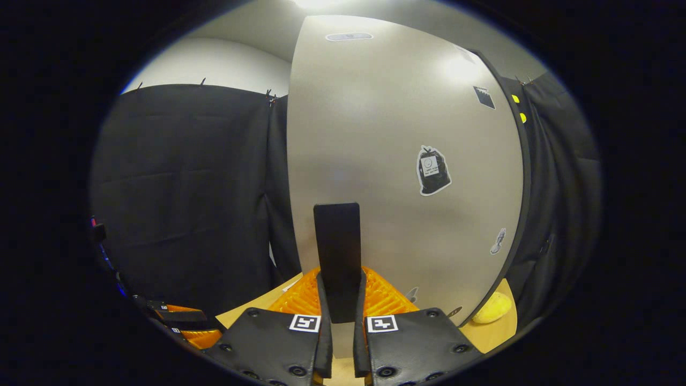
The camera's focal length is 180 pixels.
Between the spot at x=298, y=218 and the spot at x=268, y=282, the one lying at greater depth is the spot at x=268, y=282.
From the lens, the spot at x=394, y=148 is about 0.14 meters away.
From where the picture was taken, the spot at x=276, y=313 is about 0.06 meters away.
